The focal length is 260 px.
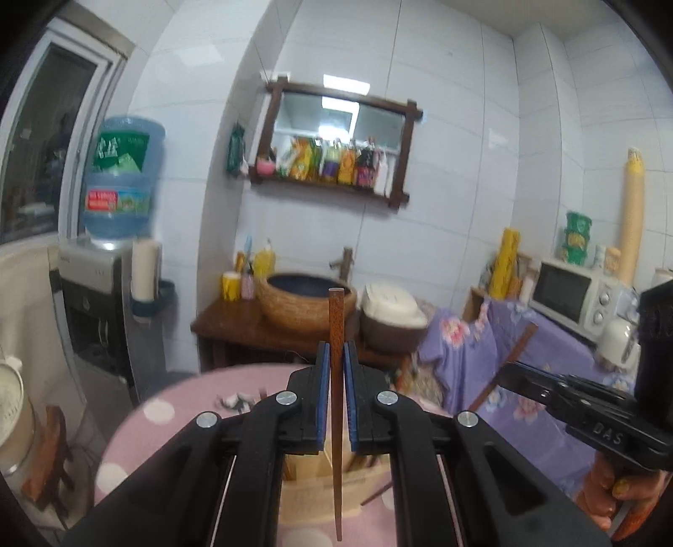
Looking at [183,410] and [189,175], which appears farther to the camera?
[189,175]

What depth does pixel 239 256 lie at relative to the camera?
44.87 inches

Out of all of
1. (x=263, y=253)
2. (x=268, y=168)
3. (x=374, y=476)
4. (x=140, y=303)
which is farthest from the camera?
(x=263, y=253)

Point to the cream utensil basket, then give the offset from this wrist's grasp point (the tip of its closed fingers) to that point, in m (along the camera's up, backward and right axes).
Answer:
[320, 483], offset (-0.182, -0.085, -0.018)

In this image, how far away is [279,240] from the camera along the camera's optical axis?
119.3 cm

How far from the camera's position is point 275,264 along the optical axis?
47.88 inches

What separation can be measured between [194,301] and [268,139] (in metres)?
0.797

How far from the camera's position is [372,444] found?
0.212 ft

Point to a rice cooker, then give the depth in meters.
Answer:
[390,312], 0.801 meters

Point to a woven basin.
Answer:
[306, 307]

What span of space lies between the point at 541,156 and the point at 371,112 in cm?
99.0

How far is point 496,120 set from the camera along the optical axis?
1.092m

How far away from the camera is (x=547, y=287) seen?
2.833 feet

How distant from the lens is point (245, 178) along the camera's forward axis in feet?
3.641

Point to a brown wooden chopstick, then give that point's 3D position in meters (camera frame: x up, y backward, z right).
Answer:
(335, 319), at (-0.017, -0.114, -0.001)

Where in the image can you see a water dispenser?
[113,273]

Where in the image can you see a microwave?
[576, 298]

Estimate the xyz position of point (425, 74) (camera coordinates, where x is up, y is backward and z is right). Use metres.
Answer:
(1.141, -1.011, 0.482)

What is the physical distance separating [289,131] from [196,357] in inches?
42.89

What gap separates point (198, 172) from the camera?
721mm

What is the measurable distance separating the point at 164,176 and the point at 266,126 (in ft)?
1.824

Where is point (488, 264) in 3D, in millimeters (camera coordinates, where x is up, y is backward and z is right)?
(100, -1298, 872)

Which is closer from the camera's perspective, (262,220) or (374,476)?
(374,476)
